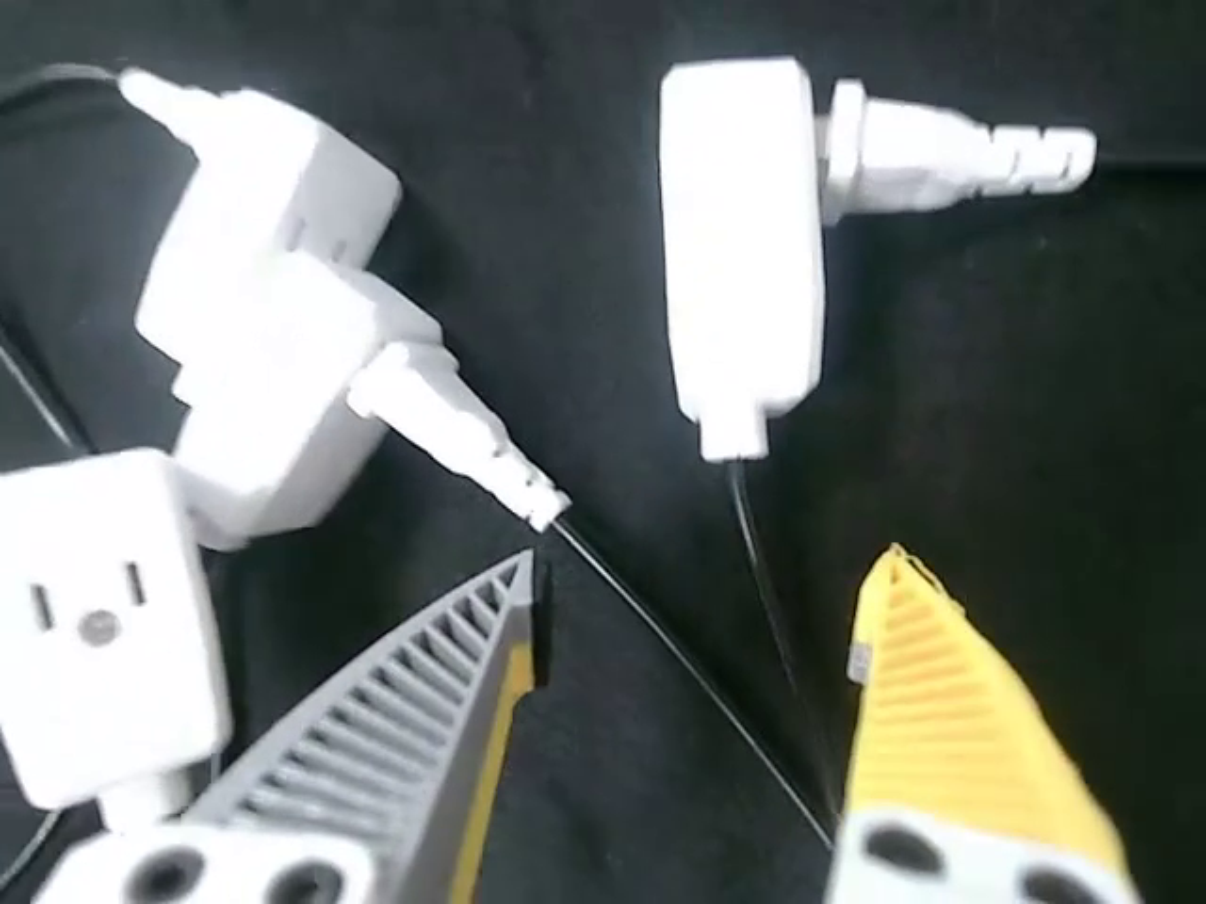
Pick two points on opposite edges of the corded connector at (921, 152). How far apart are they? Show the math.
True span ≈ 3.9 cm
Edges: (824, 152), (1095, 152)
Span in the image = 1095 - 824 = 271 px
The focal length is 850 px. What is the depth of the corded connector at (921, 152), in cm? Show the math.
Depth = focal length * true span / span in the image = 850 * 3.9 / 271 = 12.2 cm
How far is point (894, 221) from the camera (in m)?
0.139
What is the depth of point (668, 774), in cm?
14.1
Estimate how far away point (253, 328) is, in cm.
14.2
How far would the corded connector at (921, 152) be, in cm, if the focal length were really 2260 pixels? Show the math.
Depth = focal length * true span / span in the image = 2260 * 3.9 / 271 = 32.5 cm
